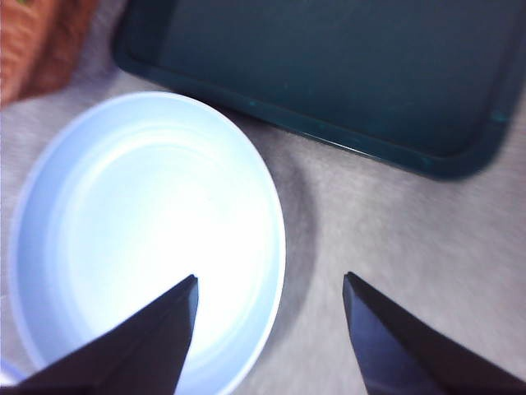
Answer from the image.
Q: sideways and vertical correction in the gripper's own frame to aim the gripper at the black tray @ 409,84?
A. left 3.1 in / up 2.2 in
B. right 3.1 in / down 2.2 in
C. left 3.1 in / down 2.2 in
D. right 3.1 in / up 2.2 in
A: D.
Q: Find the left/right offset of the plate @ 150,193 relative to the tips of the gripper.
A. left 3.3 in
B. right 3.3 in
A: A.
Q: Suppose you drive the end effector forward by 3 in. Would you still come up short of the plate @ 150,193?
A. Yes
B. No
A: A.
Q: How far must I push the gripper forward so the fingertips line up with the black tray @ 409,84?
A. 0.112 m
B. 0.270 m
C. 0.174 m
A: A.
